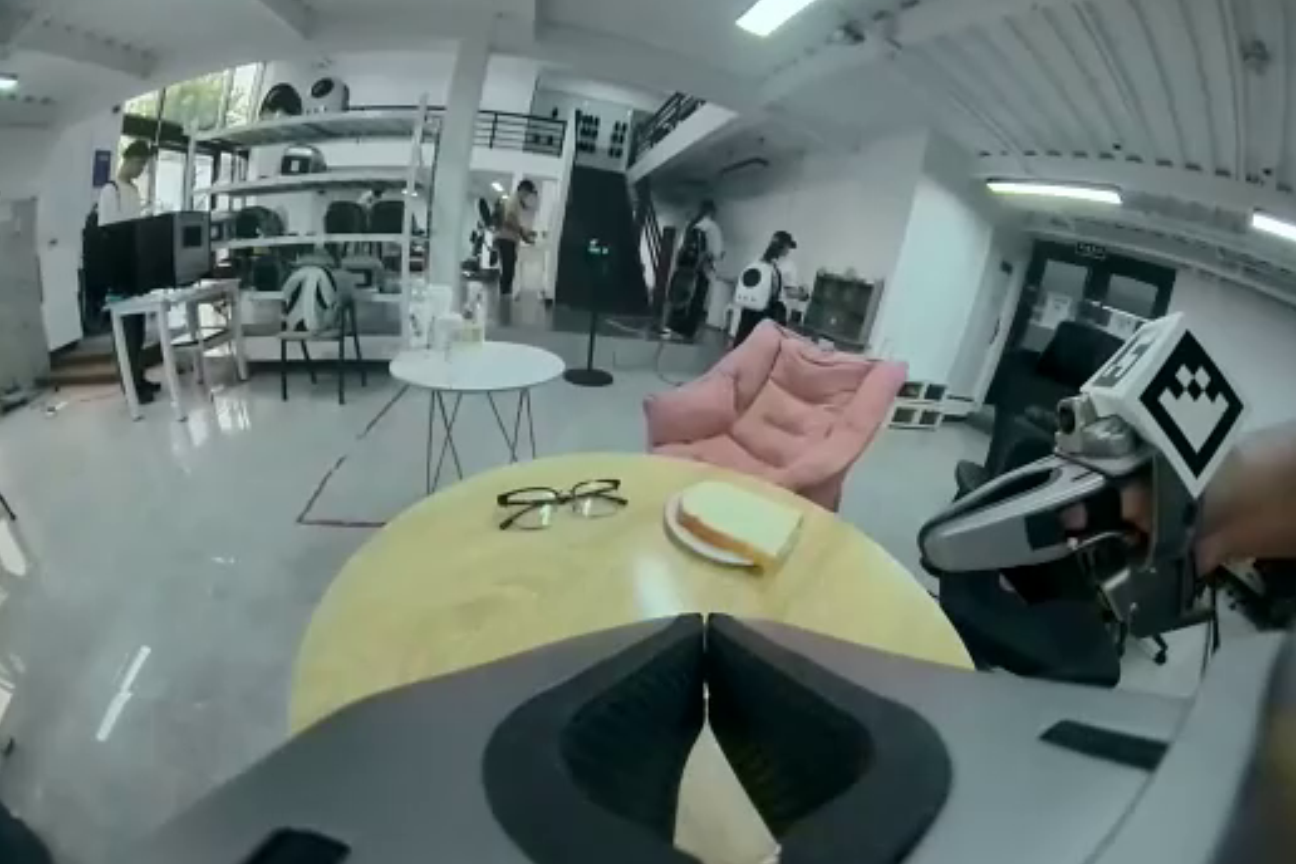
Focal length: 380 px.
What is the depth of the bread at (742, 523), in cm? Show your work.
Actual size ~ 13.1 cm
Opposite edges: (681, 501), (792, 542)
Apparent size = sqrt((792 - 681)**2 + (542 - 501)**2) = 118 px
Depth = focal length * actual size / apparent size = 380 * 13.1 / 118 = 42.2 cm
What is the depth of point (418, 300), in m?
0.88
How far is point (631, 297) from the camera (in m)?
5.39
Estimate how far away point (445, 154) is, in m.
2.23
